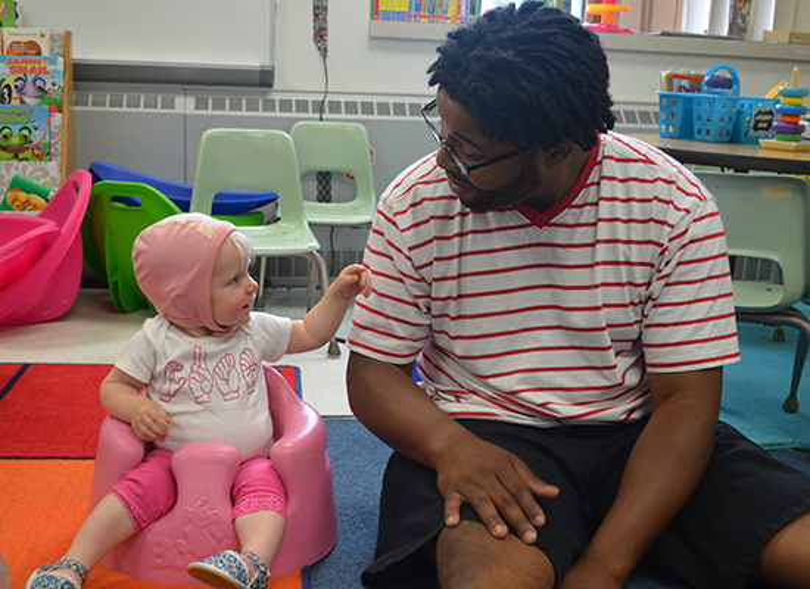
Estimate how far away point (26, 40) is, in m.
2.922
